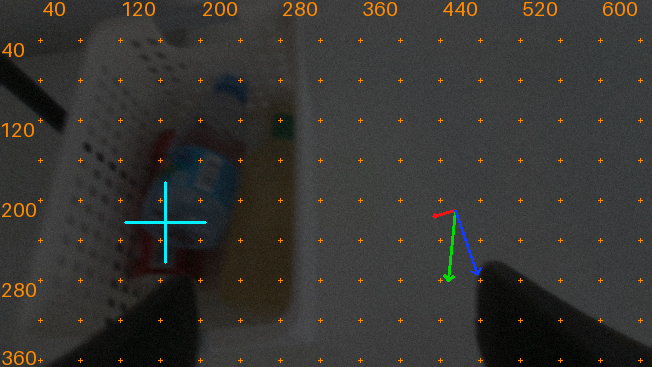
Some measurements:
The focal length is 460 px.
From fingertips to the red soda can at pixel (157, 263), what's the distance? Approx. 30.6 cm.
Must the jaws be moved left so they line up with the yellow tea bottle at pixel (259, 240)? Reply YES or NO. YES.
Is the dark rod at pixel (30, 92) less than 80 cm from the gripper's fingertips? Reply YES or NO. YES.
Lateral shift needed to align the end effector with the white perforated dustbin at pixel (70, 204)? Left 19.1 cm.
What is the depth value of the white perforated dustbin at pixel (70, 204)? Approx. 34.0 cm.
